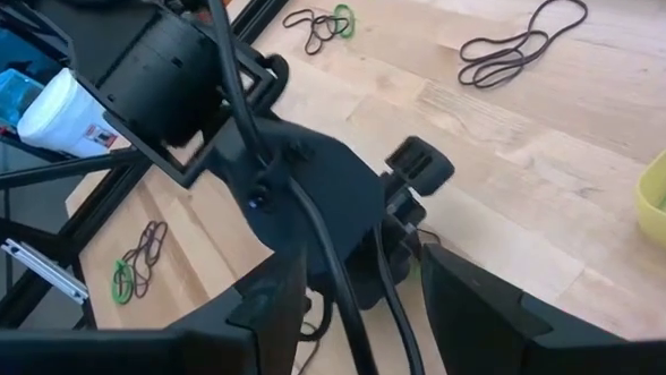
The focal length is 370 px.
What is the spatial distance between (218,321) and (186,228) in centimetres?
52.0

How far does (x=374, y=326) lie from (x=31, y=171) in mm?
565

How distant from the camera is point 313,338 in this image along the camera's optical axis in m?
0.354

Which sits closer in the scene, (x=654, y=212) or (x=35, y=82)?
(x=654, y=212)

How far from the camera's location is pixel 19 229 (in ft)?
1.942

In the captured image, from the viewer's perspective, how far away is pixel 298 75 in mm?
561

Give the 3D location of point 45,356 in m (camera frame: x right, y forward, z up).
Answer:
(-0.028, 0.035, -0.016)

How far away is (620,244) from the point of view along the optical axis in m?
0.275

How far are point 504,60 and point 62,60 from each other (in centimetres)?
261.4

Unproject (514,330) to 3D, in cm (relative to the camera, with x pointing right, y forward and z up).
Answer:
(3.1, 6.1, -2.4)

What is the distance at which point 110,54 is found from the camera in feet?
0.647

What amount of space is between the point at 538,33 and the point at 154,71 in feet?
1.243

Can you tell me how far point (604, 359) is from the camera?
0.146ft

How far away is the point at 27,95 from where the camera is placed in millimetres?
2104

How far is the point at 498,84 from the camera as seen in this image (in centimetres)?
38.3

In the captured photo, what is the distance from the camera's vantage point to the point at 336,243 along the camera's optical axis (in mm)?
181

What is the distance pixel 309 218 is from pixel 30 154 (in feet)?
9.518

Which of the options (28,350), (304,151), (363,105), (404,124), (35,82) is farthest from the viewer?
(35,82)

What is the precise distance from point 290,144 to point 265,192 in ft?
0.076

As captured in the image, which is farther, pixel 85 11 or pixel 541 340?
pixel 85 11

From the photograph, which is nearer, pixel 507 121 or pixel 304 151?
pixel 304 151

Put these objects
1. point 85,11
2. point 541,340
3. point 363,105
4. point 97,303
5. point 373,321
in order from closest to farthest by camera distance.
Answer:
1. point 541,340
2. point 85,11
3. point 373,321
4. point 363,105
5. point 97,303

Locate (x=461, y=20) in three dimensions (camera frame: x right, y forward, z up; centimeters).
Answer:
(15.5, 44.4, 20.1)
